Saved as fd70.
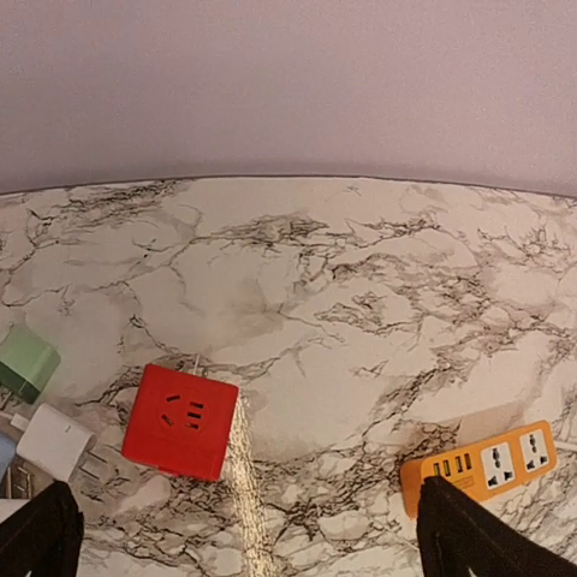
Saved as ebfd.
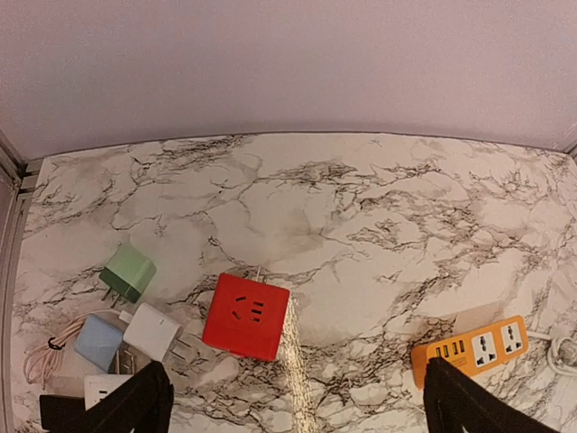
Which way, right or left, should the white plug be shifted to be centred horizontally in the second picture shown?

right

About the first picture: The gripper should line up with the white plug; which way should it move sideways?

left

